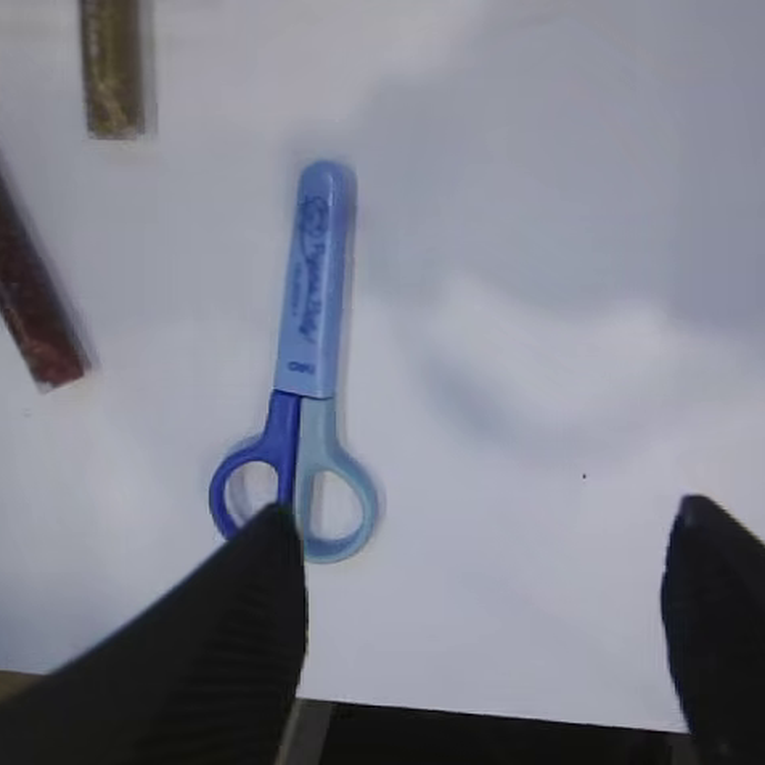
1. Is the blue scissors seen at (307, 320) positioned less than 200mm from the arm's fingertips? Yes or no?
yes
